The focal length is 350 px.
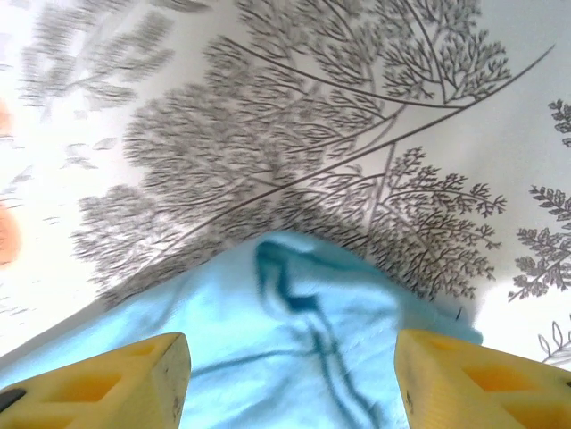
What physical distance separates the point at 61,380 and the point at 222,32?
8.9 centimetres

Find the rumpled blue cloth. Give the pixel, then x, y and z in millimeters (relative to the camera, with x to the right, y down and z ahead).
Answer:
(294,340), at (2, 41, 113)

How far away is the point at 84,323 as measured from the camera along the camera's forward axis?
0.144 meters

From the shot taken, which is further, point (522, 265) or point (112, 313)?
point (112, 313)

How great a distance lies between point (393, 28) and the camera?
8.4 centimetres

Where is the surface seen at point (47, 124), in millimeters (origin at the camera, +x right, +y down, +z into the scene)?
(-81, -30, 116)

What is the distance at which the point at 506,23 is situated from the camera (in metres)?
0.079

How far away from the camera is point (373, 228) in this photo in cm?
10.3

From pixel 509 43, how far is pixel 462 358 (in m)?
0.072

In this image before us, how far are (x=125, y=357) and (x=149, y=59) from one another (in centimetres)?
8.0

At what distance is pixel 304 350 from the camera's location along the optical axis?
11.4 cm

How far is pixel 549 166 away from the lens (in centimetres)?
8.7

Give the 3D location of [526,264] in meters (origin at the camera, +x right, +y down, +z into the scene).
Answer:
(0.067, 0.014, 0.096)

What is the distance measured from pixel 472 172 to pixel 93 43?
0.376 feet

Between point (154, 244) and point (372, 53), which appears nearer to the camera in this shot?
point (372, 53)

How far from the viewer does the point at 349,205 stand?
0.102 meters

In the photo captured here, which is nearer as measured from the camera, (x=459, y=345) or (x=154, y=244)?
(x=459, y=345)

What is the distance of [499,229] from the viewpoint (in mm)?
95
